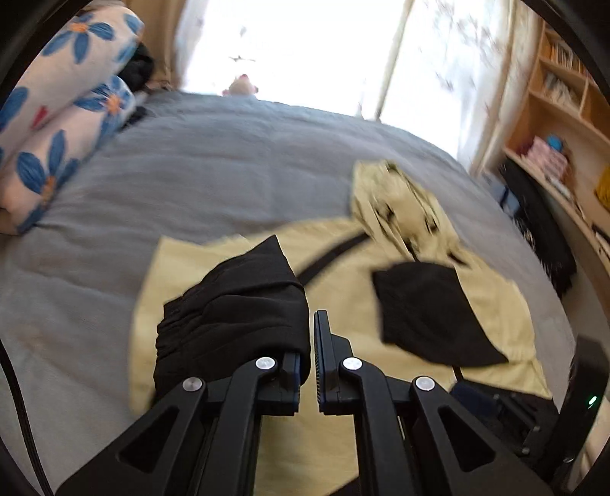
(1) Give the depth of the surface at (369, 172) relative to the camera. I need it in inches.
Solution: 18.2 in.
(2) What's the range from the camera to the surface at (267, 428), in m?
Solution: 0.149 m.
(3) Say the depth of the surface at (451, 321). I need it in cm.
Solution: 25.9 cm.
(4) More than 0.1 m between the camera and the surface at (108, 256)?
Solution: Yes.
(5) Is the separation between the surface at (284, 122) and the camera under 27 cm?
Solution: No.
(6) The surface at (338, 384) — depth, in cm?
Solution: 6.8 cm.
